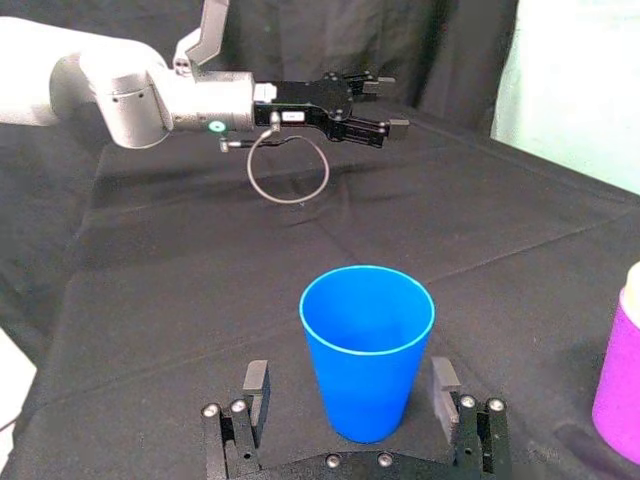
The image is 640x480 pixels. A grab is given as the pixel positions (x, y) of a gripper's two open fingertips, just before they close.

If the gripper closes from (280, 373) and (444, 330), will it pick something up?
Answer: Yes

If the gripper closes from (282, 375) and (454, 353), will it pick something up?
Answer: Yes

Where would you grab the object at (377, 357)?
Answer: [[284, 343], [450, 350]]

